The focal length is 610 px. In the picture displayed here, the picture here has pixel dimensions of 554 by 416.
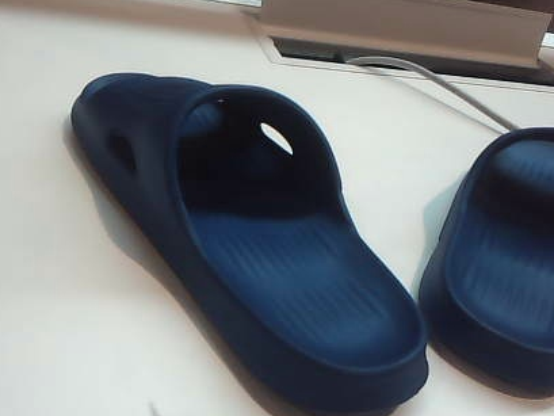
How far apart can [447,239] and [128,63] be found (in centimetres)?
29.9

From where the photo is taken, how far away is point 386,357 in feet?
0.843

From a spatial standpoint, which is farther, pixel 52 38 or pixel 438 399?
pixel 52 38

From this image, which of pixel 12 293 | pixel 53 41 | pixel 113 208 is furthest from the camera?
pixel 53 41

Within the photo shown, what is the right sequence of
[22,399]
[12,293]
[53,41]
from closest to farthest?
[22,399] < [12,293] < [53,41]

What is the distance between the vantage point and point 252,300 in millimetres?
268

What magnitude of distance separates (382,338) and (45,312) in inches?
5.91

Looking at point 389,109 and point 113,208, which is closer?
point 113,208

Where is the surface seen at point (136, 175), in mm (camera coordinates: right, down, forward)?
(-74, -17, 321)

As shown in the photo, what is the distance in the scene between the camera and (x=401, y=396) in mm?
255

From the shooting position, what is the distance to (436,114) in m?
0.564

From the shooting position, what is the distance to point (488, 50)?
749 millimetres

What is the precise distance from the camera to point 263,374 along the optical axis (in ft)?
0.838

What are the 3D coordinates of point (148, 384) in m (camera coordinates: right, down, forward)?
(-0.053, 0.073, 0.254)

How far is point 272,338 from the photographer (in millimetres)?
252

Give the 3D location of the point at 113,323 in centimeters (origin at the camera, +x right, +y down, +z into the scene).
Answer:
(-7.4, 5.2, 27.6)

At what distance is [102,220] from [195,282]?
0.259 ft

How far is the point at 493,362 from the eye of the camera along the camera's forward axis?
296 millimetres

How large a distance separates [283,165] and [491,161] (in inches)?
5.62

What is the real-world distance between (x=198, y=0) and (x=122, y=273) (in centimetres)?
44.9

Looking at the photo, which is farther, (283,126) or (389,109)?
(389,109)

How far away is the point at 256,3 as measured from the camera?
0.685 m

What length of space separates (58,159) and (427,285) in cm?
22.7
